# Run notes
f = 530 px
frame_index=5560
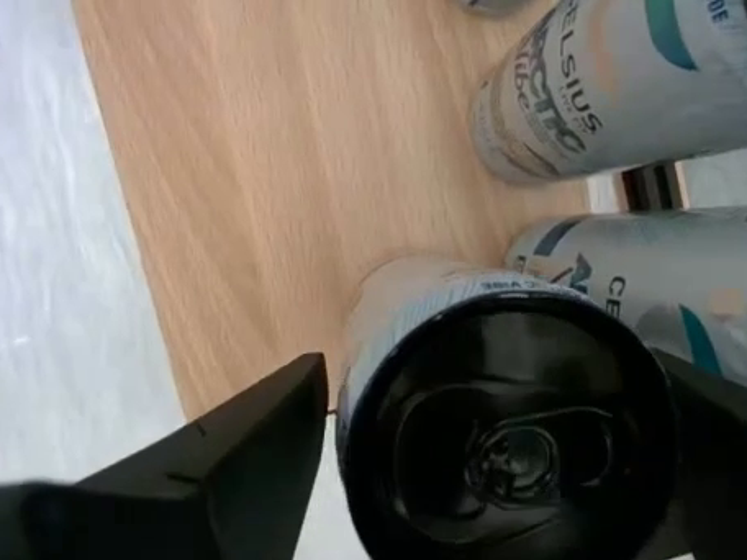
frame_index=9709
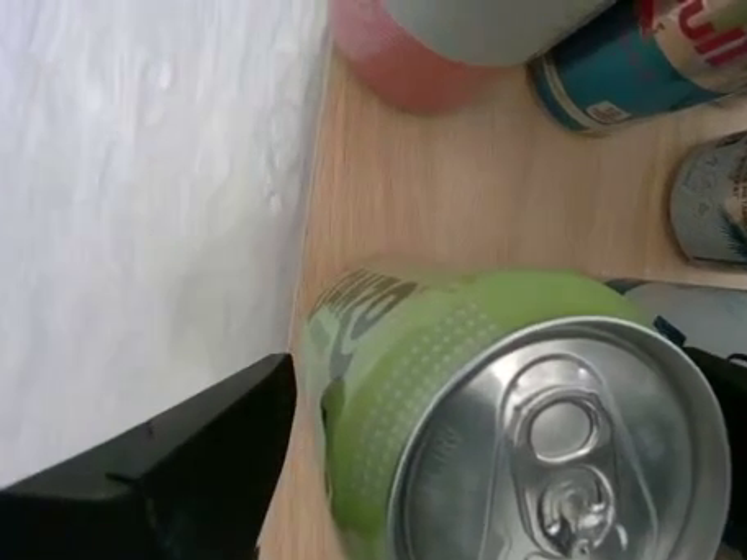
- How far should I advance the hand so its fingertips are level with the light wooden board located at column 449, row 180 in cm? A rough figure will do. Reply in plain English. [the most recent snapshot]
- Approximately 10 centimetres.
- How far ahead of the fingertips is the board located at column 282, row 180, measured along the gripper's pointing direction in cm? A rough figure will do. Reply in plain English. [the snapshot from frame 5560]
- Around 13 centimetres to go.
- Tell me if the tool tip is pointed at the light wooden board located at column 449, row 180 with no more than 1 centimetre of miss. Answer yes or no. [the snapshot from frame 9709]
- No
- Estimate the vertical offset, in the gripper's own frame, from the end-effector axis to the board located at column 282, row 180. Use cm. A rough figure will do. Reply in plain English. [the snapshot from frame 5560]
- 2 centimetres up in the wrist view.
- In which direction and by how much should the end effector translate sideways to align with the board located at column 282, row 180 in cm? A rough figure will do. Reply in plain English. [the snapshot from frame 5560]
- Roughly 7 centimetres left for the board located at column 282, row 180.
